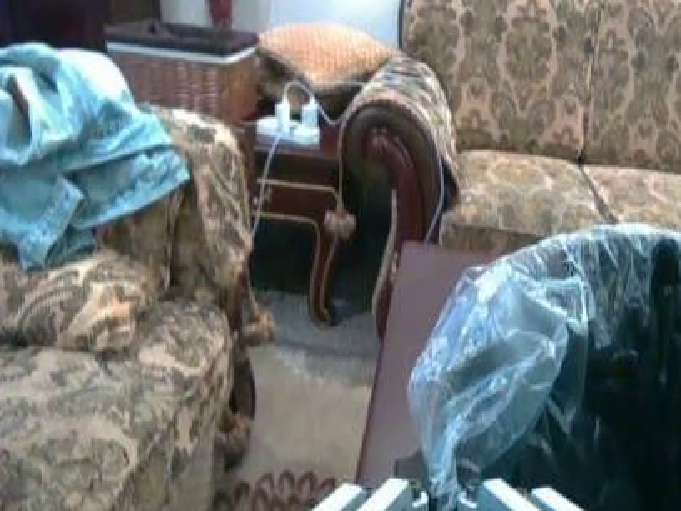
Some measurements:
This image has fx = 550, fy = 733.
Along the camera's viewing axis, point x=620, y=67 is 1.98 m out.
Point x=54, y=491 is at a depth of 0.79 m.
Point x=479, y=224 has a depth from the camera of 1.62 m.
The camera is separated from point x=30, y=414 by 0.89 m.
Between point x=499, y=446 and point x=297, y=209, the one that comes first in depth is point x=499, y=446.
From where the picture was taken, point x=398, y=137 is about 1.64 m away.
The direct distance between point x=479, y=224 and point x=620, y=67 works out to 0.88 m.
